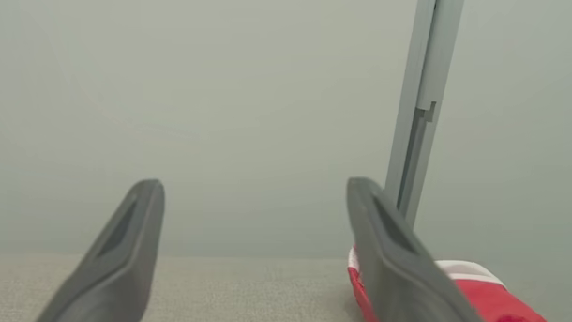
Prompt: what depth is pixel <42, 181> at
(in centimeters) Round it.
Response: 66cm

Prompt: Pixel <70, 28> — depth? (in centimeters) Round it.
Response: 60cm

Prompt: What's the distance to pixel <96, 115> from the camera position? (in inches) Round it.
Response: 25in

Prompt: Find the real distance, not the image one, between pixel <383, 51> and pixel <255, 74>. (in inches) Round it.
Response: 8in

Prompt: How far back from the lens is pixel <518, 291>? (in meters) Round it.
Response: 0.48m

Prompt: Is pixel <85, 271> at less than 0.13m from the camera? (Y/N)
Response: Y

